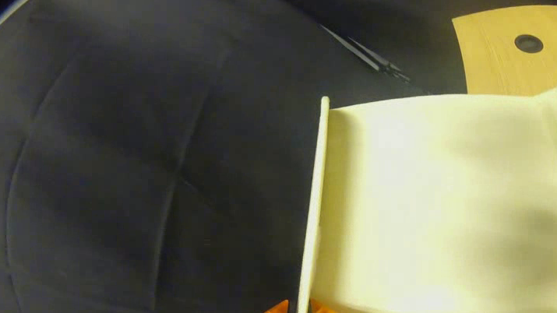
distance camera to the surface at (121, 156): 18.2 in.
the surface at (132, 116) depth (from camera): 18.8 in.
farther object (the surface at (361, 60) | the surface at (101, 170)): The surface at (361, 60).
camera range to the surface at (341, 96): 26.2 in.
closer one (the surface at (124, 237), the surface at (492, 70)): The surface at (492, 70).
